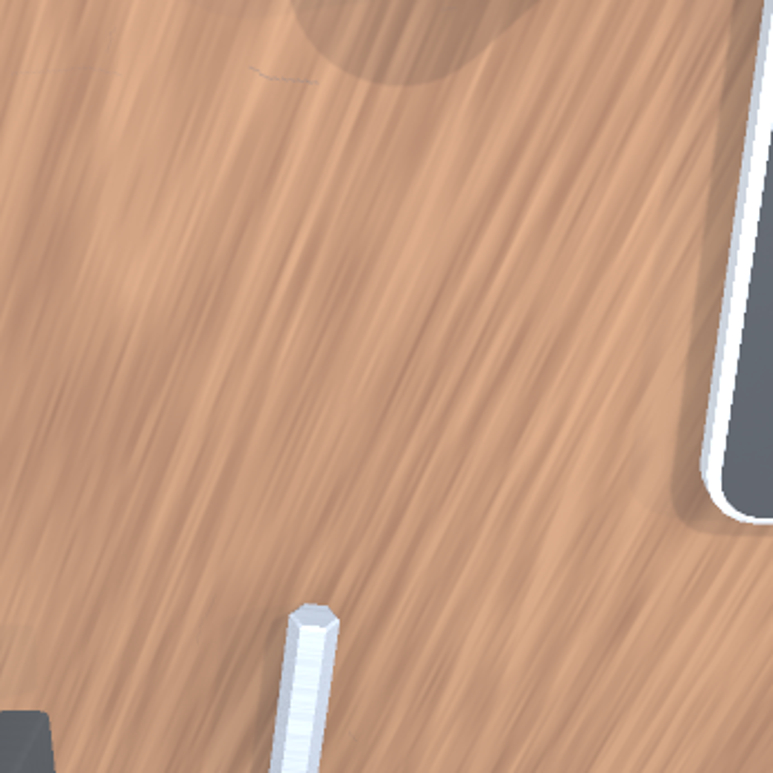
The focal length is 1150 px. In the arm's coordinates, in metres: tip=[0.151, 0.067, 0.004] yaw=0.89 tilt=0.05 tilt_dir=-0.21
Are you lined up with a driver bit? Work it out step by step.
Driver bit: at (302, 707)
Spot straight below the gripper: (417, 513)
Error right in the picture: about -0.022 m
Error up in the picture: about -0.037 m
Picture right, in the arm's axes = (cos(yaw), sin(yaw)) = (cos(0.89), sin(0.89)) = (0.629, 0.777)
Picture up, in the arm's axes = (-sin(yaw), cos(yaw)) = (-0.777, 0.629)
Move = error right * picture right + error up * picture up = -0.022 * (0.629, 0.777) + (-0.037) * (-0.777, 0.629) = (0.015, -0.040) m
Target = tip + move = (0.151, 0.067) + (0.015, -0.040) = (0.166, 0.027) m
Length of the move = sqrt(0.015^2 + (-0.040)^2) = 0.043 m
Lined up (within 0.02 m)? 0.043 >= 0.02, so no
